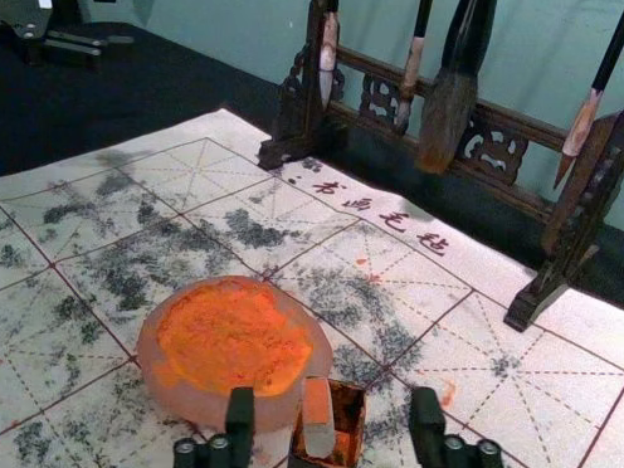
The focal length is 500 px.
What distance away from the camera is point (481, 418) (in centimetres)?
24.9

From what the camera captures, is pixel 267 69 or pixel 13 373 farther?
pixel 267 69

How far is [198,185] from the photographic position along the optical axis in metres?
0.42

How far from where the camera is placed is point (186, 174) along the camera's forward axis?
1.412ft

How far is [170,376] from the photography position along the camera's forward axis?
23.8 cm

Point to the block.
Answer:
[316, 419]

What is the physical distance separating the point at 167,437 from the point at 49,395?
67mm

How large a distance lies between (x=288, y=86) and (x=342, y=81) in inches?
2.41

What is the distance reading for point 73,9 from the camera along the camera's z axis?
89.9 cm

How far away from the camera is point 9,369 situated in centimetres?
25.5

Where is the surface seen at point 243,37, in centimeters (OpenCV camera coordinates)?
(-8.8, -25.2, 64.0)

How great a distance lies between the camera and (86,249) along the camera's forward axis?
337mm

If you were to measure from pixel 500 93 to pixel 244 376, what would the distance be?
0.34m

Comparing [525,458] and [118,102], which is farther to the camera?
[118,102]

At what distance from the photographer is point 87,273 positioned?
31.7 centimetres

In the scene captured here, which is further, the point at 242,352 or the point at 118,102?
the point at 118,102

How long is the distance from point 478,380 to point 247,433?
16.8 cm

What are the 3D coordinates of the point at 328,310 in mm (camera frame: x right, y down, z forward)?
(10, 47, 304)
